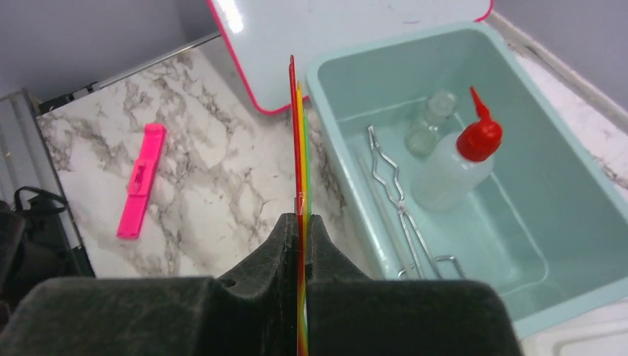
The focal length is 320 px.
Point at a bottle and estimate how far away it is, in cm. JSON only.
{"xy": [458, 165], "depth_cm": 31.5}
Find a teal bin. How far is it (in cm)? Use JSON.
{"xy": [532, 233], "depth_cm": 34.7}
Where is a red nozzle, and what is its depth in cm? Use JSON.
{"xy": [478, 142], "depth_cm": 28.8}
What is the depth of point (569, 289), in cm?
25.7
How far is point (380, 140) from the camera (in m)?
0.45
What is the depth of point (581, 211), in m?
0.29
